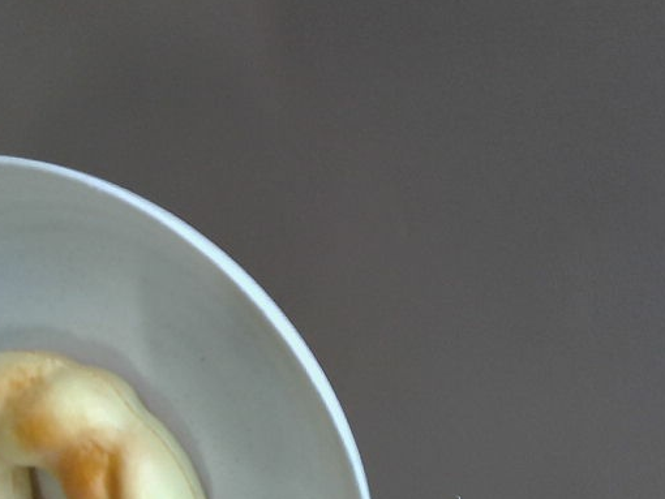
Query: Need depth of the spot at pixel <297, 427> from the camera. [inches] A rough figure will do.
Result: Around 7 inches.
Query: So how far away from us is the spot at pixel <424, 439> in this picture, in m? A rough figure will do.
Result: Around 0.28 meters.
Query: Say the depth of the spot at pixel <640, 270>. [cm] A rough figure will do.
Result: Around 25 centimeters.
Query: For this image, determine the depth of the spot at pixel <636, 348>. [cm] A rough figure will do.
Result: Around 26 centimeters.
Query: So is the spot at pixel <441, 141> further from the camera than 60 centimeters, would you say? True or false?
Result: False.
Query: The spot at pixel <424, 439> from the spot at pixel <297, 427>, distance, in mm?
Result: Around 123 millimeters.
